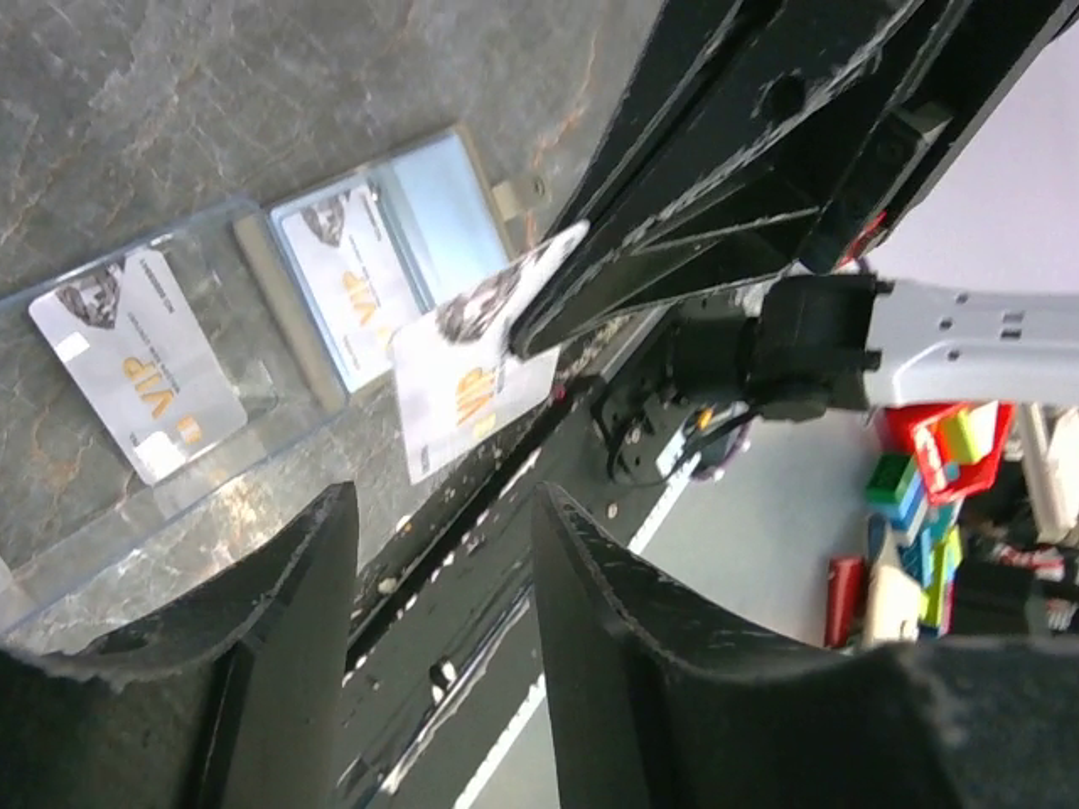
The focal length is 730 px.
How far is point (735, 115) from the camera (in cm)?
14.8
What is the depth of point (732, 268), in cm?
19.5
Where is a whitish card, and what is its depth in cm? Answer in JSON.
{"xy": [117, 321], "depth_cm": 30.4}
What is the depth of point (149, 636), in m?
0.07
